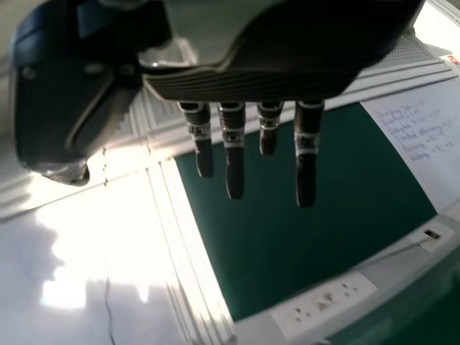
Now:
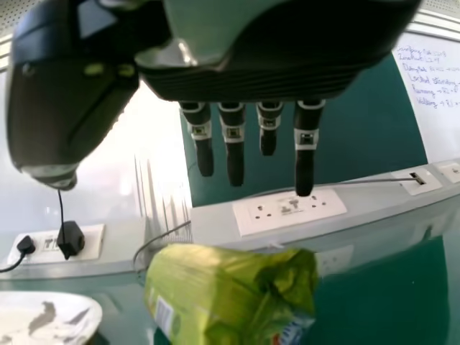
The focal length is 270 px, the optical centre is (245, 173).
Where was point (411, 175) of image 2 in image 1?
[426, 233]
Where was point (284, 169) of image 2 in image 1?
[310, 265]
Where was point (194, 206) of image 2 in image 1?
[235, 321]
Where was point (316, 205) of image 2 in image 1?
[348, 292]
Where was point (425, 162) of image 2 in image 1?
[434, 214]
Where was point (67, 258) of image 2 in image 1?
out of view
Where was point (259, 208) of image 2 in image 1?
[297, 310]
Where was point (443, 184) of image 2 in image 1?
[456, 230]
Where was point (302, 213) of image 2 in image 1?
[338, 305]
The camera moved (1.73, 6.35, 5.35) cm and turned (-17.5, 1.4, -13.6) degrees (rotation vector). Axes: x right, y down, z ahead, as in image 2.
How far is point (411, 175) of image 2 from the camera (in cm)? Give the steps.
Match in image 1: (426, 233)
Lens distortion: too large to triangulate
Depth by eye ≈ 59.5 cm
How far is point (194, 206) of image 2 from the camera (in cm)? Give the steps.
Match in image 1: (235, 321)
Lens distortion: too large to triangulate
Depth by eye ≈ 57.4 cm
